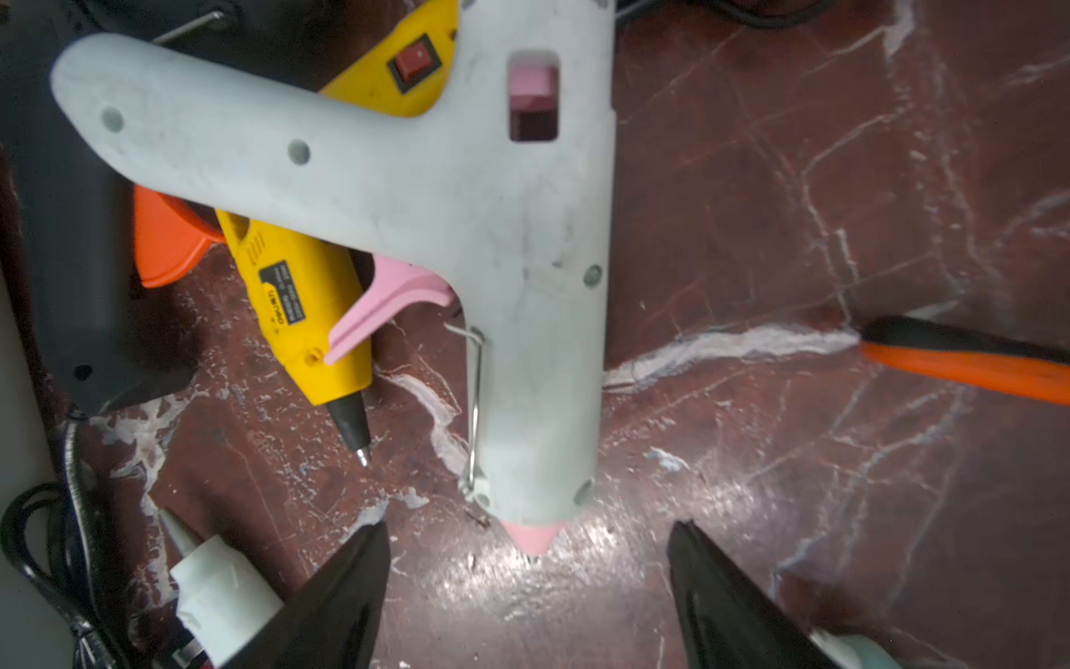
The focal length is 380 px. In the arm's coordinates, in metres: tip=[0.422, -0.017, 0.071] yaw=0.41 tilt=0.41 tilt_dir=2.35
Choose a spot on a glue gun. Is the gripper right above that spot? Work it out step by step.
Glue gun: at (436, 191)
Where the gripper would land: (536, 510)
Offset right in the picture ~ -0.025 m
Offset up in the picture ~ 0.084 m
Picture right, in the arm's axes = (cos(yaw), sin(yaw)) = (cos(0.41), sin(0.41)) = (0.917, 0.399)
Picture up, in the arm's axes = (-sin(yaw), cos(yaw)) = (-0.399, 0.917)
Move = offset right * picture right + offset up * picture up = -0.025 * (0.917, 0.399) + 0.084 * (-0.399, 0.917) = (-0.056, 0.067) m
New position = tip + move = (0.422, -0.017) + (-0.056, 0.067) = (0.366, 0.050) m
Length of the move = sqrt((-0.056)**2 + 0.067**2) = 0.087 m
Lined up (within 0.02 m)? 0.087 >= 0.02, so no
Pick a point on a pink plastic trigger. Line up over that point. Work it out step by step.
Pink plastic trigger: at (403, 284)
Where the gripper would land: (536, 510)
Offset right in the picture ~ -0.044 m
Offset up in the picture ~ 0.062 m
Picture right, in the arm's axes = (cos(yaw), sin(yaw)) = (cos(0.41), sin(0.41)) = (0.917, 0.399)
Picture up, in the arm's axes = (-sin(yaw), cos(yaw)) = (-0.399, 0.917)
Move = offset right * picture right + offset up * picture up = -0.044 * (0.917, 0.399) + 0.062 * (-0.399, 0.917) = (-0.065, 0.039) m
New position = tip + move = (0.422, -0.017) + (-0.065, 0.039) = (0.357, 0.022) m
Length of the move = sqrt((-0.065)**2 + 0.039**2) = 0.076 m
Lined up to begin with (within 0.02 m)? 0.076 >= 0.02, so no
